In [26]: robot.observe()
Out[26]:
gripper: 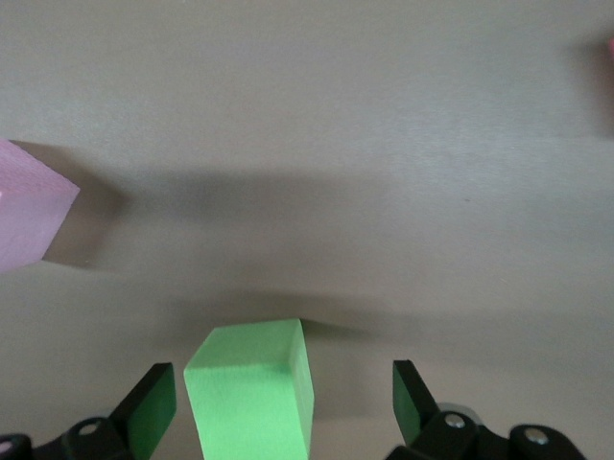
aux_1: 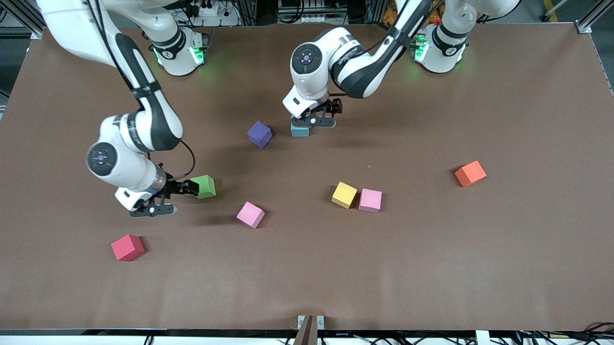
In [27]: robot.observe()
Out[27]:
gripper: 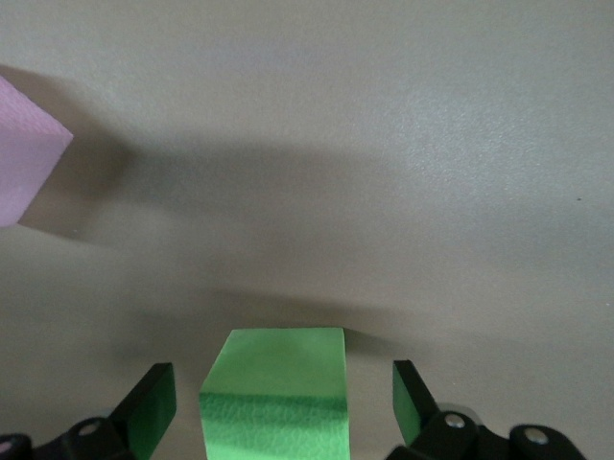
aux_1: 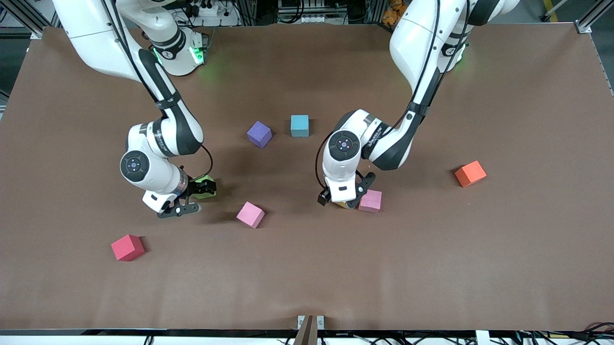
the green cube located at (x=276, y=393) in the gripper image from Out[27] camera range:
0.135 m
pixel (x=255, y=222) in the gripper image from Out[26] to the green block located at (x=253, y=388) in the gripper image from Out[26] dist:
0.101 m
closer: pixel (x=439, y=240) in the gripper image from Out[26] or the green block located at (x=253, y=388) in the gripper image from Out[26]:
the green block located at (x=253, y=388) in the gripper image from Out[26]
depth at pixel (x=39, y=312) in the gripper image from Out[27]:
0.205 m
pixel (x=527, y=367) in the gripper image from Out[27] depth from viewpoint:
0.187 m
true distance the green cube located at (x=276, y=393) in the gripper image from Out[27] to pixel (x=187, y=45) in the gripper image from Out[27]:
0.157 m
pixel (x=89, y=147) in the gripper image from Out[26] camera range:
0.237 m
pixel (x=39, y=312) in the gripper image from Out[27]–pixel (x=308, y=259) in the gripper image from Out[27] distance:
0.154 m
